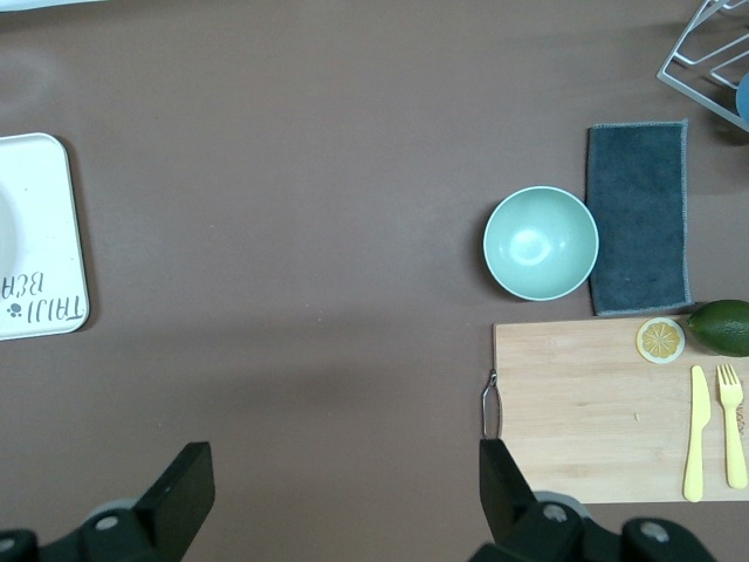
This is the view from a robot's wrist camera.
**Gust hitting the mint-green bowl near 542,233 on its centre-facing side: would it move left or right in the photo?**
right

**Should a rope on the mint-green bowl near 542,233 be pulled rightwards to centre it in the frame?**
no

